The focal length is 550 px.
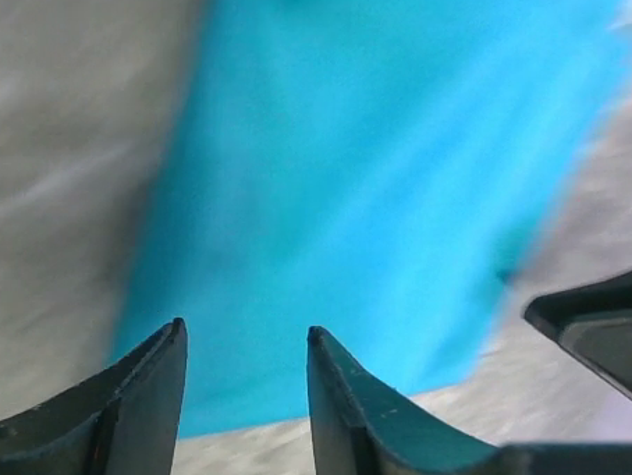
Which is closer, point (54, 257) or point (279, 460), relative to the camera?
point (54, 257)

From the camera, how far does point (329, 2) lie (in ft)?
0.58

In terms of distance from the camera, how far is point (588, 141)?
337 mm

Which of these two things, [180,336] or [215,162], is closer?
[180,336]

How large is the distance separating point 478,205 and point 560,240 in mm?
121

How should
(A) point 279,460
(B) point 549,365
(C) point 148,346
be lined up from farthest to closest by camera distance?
(B) point 549,365 → (A) point 279,460 → (C) point 148,346

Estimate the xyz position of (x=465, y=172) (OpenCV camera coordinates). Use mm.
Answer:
(69, -30, 263)

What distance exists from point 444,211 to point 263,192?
4.29 inches

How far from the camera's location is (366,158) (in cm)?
21.6

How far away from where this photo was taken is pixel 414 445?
0.233 ft

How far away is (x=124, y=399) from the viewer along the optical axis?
87 millimetres

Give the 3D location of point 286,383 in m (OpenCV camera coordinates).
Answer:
(-0.014, 0.066, 0.243)

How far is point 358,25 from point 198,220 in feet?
0.28

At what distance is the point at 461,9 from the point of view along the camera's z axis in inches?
8.47

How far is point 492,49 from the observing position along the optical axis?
23.7 centimetres

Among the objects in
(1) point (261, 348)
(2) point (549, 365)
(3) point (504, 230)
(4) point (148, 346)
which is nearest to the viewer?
(4) point (148, 346)

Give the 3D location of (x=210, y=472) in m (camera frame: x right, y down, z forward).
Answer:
(-0.048, 0.107, 0.237)

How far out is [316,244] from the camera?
0.713ft

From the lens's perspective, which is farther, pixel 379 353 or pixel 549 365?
pixel 549 365

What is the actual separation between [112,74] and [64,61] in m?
0.01

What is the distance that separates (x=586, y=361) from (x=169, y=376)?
0.697 feet

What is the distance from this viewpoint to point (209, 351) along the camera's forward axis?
0.667 ft

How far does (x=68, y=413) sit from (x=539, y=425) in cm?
54.5
